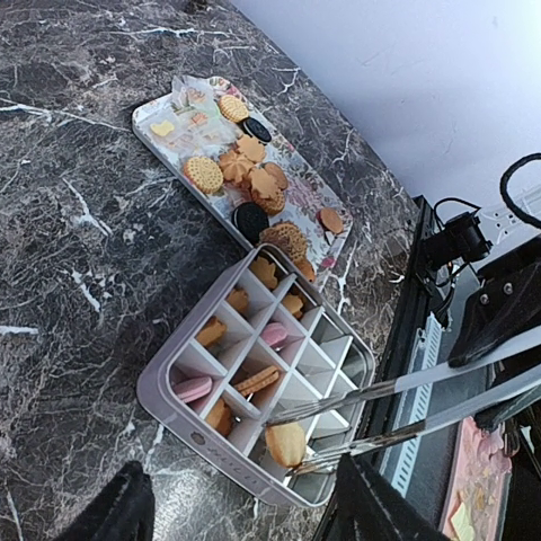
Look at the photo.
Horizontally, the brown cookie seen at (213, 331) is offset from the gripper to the left.
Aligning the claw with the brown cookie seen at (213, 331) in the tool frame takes 2 cm to the left and 8 cm down.
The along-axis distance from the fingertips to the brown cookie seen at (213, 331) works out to 20 cm.
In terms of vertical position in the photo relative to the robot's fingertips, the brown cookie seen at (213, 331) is further up.
